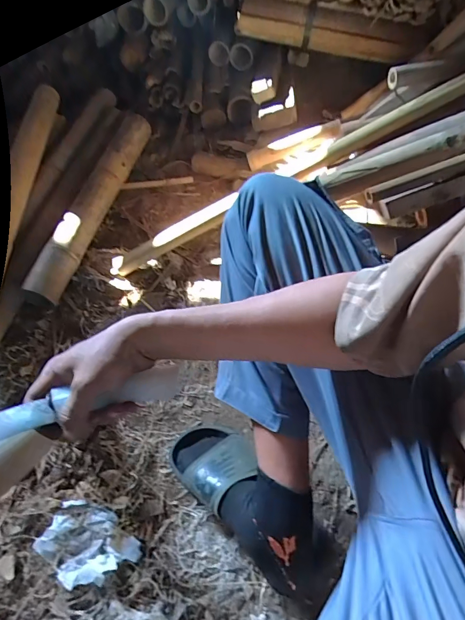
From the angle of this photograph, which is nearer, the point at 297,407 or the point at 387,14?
the point at 297,407

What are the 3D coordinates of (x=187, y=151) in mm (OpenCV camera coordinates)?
(-144, -512, 1225)

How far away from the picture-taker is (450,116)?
2.483ft

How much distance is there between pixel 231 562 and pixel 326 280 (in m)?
0.478

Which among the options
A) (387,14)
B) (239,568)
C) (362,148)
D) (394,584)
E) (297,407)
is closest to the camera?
(394,584)

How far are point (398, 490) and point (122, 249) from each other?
80.2 centimetres

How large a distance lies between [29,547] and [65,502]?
0.088 m

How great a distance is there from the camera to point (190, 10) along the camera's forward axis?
63.78 inches

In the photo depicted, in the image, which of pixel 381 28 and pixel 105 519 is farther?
pixel 381 28

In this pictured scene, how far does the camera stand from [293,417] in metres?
0.494

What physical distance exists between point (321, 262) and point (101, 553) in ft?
1.839

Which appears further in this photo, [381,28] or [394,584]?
[381,28]

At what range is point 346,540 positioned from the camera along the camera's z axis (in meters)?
0.593

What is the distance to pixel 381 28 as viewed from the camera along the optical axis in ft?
3.851

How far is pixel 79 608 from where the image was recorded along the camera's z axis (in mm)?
577

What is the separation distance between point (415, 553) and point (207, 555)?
380 millimetres

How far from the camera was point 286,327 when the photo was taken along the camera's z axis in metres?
0.356

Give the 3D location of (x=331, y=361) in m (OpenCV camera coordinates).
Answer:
(0.096, 0.050, 0.370)

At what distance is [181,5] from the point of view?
1581mm

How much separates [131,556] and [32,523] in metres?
0.176

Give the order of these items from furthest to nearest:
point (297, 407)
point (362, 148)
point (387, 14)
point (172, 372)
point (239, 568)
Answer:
point (387, 14) → point (362, 148) → point (239, 568) → point (297, 407) → point (172, 372)

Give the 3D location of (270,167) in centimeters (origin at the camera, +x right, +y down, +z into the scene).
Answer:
(10.5, -39.4, 104.4)

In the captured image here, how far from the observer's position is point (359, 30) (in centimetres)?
122.4
